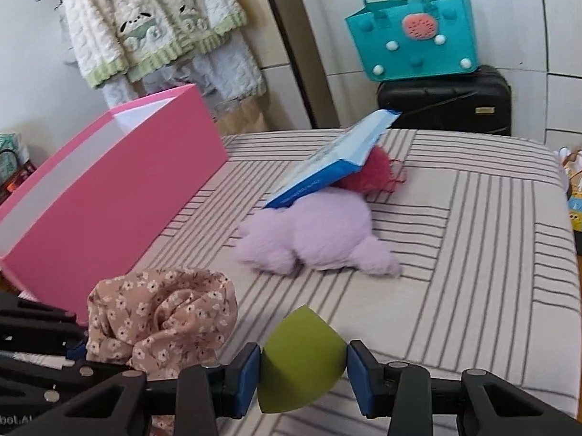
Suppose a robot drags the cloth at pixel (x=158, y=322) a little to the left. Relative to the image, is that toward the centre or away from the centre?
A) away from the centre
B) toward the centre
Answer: A) away from the centre
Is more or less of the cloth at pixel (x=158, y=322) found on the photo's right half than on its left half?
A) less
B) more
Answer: A) less
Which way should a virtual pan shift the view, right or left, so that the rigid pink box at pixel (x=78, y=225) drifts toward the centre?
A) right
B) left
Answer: B) left
